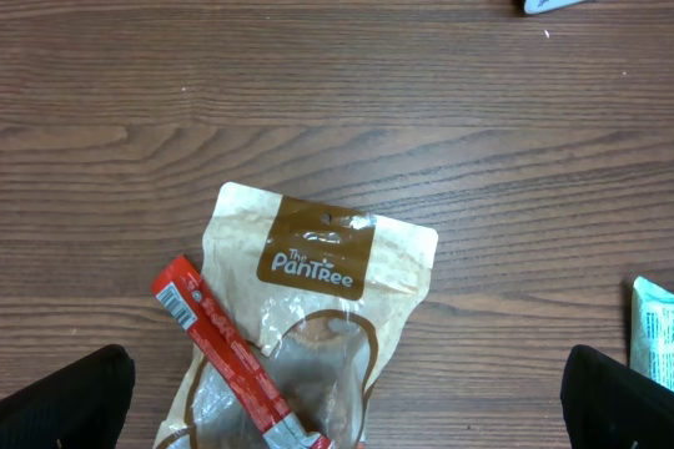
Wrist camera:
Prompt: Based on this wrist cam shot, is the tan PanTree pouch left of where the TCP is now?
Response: yes

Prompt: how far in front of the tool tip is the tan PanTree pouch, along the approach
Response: 15.2cm

